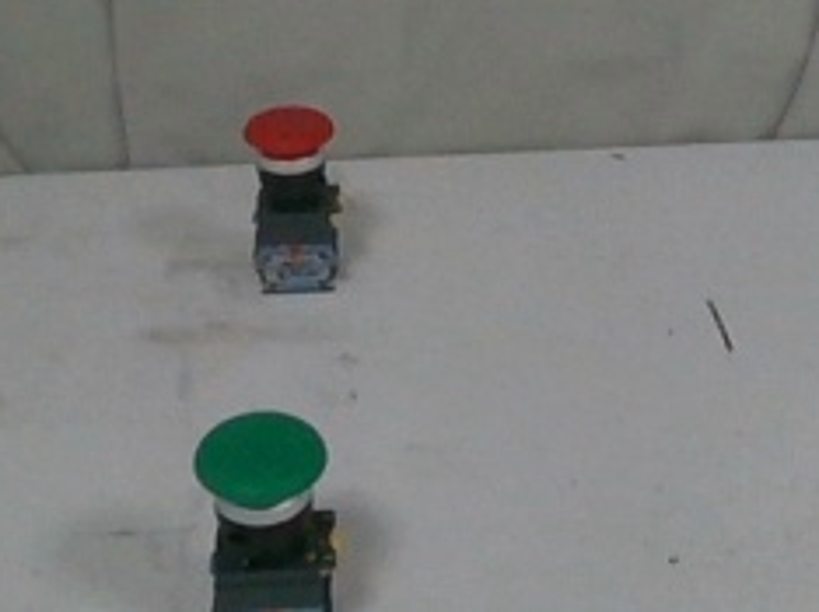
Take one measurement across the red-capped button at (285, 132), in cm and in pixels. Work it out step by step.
Physical size ≈ 3.6 cm
Edge pixels: (246, 132), (334, 132)
Size in the image = 334 − 246 = 88 px
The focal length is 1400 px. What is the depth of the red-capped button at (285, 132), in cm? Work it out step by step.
Depth = focal length × physical size / size in the image = 1400 × 3.6 / 88 = 57.3 cm
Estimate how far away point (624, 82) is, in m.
0.685
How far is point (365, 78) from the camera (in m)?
0.680
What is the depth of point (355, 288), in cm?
61.3
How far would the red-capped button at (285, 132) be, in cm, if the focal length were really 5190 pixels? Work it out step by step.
Depth = focal length × physical size / size in the image = 5190 × 3.6 / 88 = 212.3 cm
